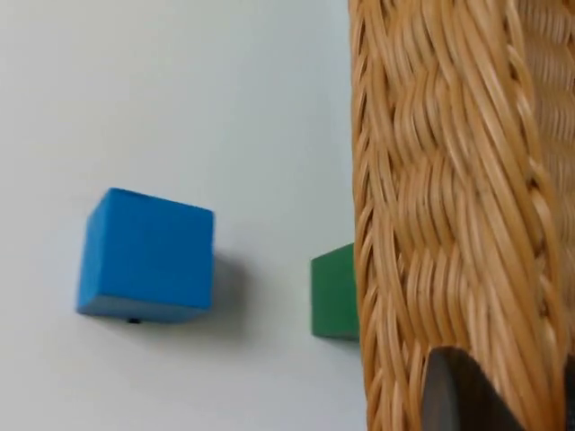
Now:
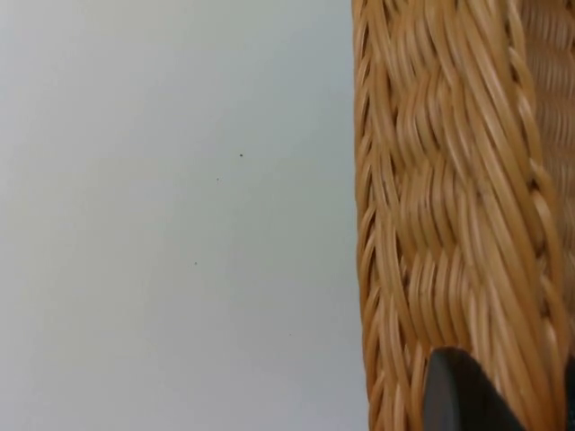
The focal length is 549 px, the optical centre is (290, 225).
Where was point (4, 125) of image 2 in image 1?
out of view
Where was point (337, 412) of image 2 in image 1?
out of view
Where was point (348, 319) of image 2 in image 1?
out of view
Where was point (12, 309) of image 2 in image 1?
out of view
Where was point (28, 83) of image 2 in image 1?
out of view
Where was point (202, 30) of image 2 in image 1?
out of view
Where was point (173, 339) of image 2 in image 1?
out of view
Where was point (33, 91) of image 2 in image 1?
out of view
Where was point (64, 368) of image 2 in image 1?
out of view
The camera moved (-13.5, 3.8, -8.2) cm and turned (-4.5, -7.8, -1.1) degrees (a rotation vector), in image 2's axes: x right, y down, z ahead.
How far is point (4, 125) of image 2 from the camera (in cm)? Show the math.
Same point in image 1: out of view, so can't triangulate
Estimated depth ≈ 28.3 cm
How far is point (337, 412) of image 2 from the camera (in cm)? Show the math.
Same point in image 1: out of view, so can't triangulate
Estimated depth ≈ 32.3 cm
